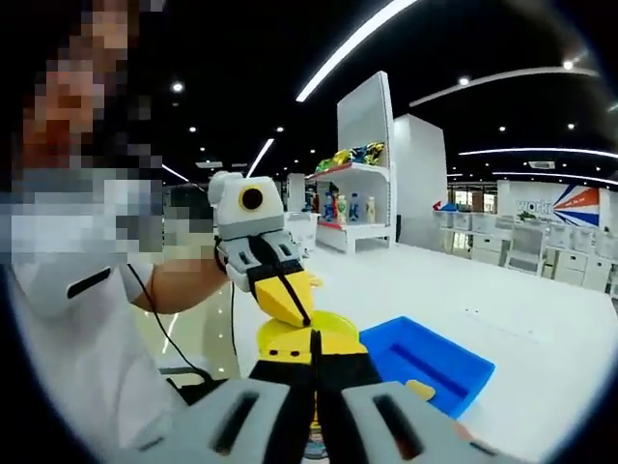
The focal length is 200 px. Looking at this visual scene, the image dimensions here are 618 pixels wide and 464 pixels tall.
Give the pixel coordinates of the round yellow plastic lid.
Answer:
(341, 325)

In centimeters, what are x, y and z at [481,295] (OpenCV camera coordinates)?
(55.9, 21.7, 51.6)

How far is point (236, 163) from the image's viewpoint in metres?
5.46

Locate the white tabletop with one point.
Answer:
[541,319]

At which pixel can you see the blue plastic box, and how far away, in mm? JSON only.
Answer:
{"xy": [430, 362], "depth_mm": 274}

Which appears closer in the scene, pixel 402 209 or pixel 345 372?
pixel 345 372

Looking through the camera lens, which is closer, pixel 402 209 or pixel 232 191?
pixel 232 191

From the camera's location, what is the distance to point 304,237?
3.963ft

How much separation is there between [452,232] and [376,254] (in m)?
1.84

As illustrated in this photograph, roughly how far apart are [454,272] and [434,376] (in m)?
0.67

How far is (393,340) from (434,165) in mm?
3255

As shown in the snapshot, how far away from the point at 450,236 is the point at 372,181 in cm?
178.0

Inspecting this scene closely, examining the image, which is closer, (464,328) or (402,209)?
(464,328)

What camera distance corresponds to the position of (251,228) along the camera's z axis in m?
0.22

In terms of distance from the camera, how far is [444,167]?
2943mm

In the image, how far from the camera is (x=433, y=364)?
266mm

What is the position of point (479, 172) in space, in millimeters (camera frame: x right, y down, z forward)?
(4847, -1833, 4584)

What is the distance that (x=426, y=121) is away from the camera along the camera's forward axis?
9.114ft

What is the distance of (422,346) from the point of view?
0.980ft

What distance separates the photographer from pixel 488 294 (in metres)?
0.51
